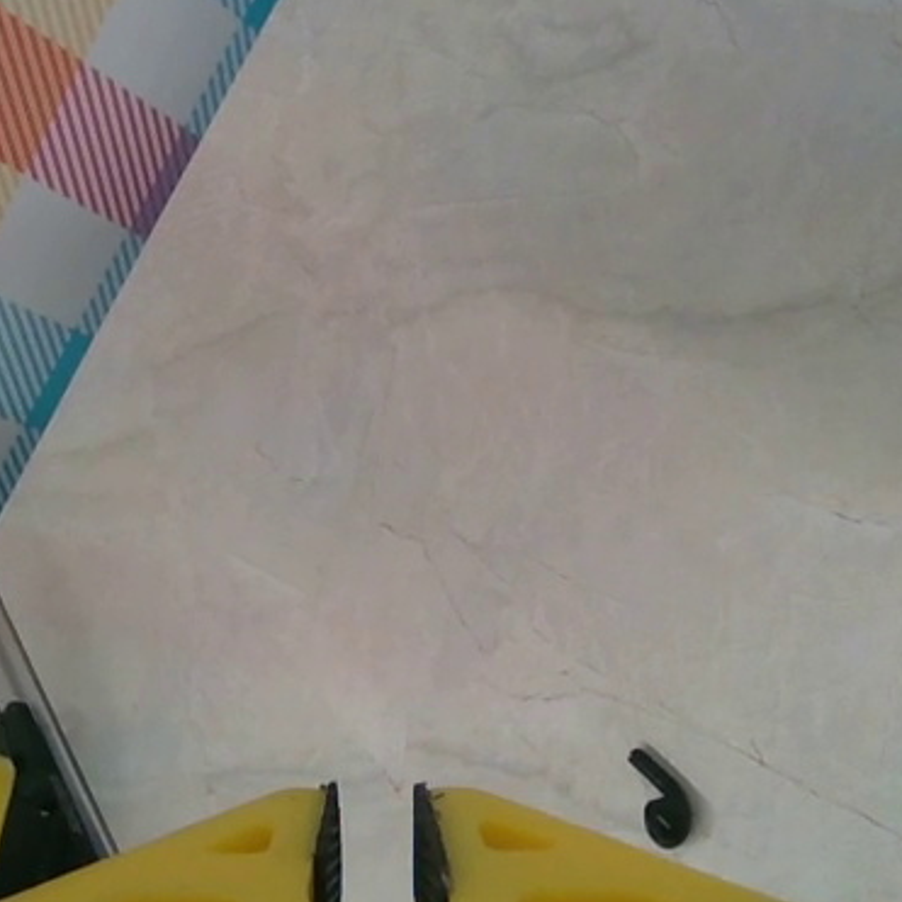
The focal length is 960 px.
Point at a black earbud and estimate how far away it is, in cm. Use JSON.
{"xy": [672, 813], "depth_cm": 30.1}
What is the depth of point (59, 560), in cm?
62.4
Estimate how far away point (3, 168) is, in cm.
65.5
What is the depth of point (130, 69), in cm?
67.0
